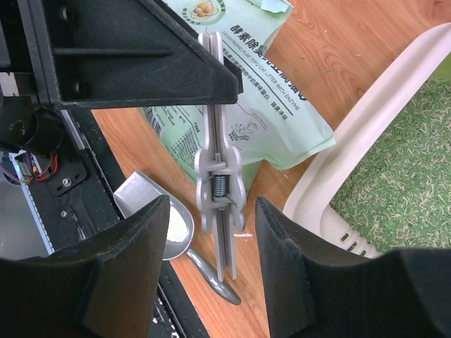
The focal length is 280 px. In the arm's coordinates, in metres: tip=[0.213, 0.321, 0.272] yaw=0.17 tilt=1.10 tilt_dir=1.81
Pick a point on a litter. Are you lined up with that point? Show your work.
Litter: pixel (402, 177)
Going straight down, the gripper lands at: (211, 203)
Gap right in the image ≈ 0.214 m
Gap up in the image ≈ 0.055 m
Image right, in the arm's axes = (cos(yaw), sin(yaw)) = (cos(0.17), sin(0.17)) = (0.986, 0.169)
Image up, in the arm's axes = (-sin(yaw), cos(yaw)) = (-0.169, 0.986)
Move = gap right × image right + gap up × image up = 0.214 × (0.986, 0.169) + 0.055 × (-0.169, 0.986) = (0.202, 0.090) m
Goal = tip + move = (0.213, 0.321) + (0.202, 0.090) = (0.415, 0.411) m
Distance to move = √(0.202² + 0.090²) = 0.221 m
Lined up (within 0.02 m)? 0.221 ≥ 0.02, so no
